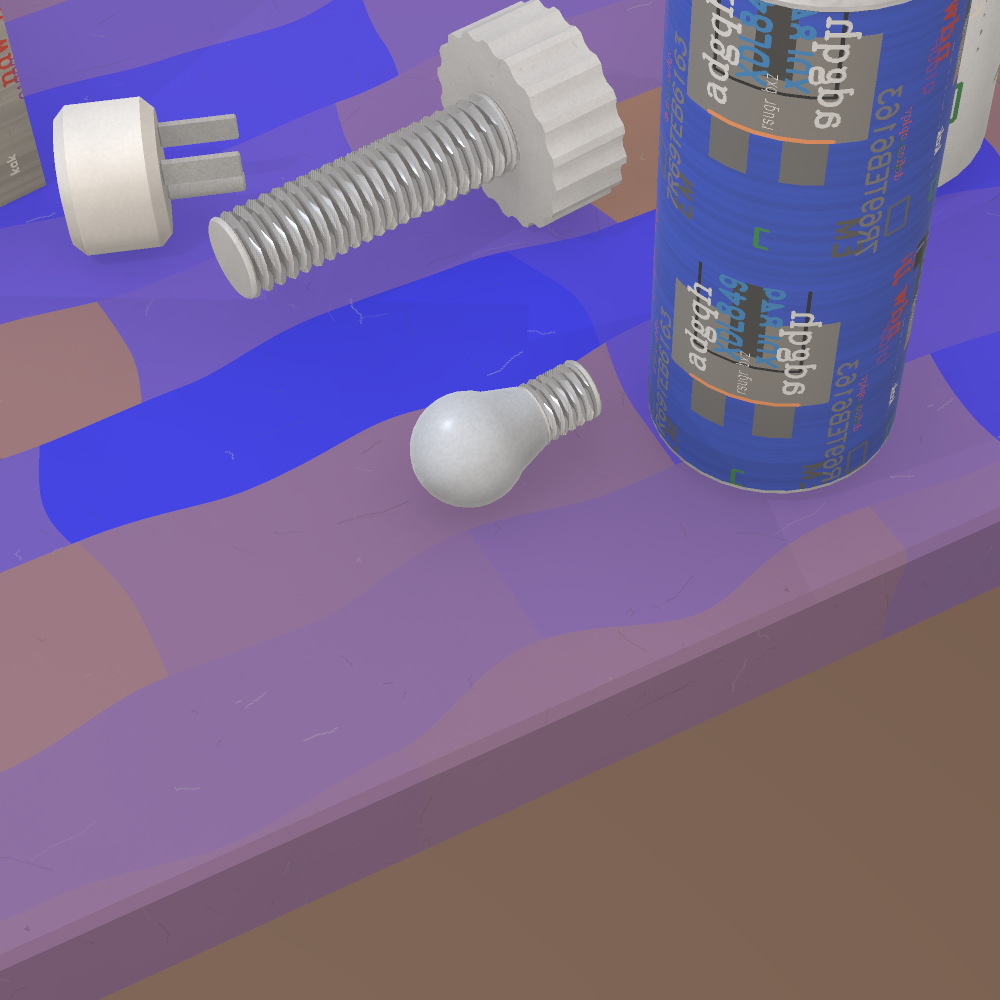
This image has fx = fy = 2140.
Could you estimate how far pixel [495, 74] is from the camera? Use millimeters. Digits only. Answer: 472
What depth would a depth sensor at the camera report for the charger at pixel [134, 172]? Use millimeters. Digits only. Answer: 474
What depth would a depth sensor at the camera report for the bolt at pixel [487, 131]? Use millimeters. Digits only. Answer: 477
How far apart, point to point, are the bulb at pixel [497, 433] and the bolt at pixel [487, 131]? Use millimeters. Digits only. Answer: 81
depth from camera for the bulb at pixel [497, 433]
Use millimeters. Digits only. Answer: 433
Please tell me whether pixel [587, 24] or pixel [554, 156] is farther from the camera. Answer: pixel [587, 24]
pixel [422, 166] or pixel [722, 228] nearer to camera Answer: pixel [722, 228]
